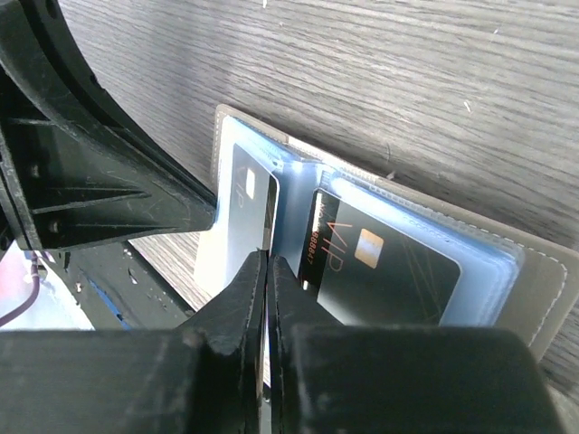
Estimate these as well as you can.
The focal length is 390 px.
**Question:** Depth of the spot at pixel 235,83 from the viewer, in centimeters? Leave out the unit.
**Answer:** 18.7

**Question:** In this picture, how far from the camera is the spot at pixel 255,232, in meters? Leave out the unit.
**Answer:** 0.165

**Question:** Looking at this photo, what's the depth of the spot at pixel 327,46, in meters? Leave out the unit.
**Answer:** 0.152

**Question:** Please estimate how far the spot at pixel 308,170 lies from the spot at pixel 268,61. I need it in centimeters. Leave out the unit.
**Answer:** 6.1

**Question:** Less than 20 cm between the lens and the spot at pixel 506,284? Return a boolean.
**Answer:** True

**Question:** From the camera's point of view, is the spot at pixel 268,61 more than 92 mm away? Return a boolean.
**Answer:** True

